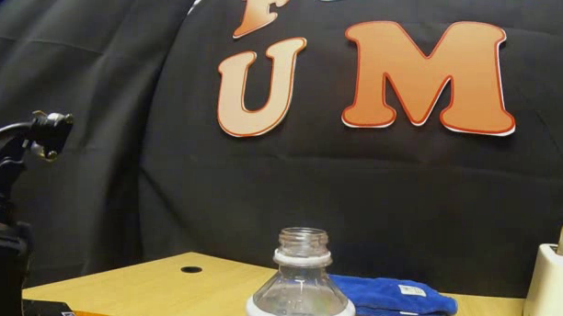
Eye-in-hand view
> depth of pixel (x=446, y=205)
~14.9 in.
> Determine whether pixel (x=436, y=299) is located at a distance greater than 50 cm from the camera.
No.
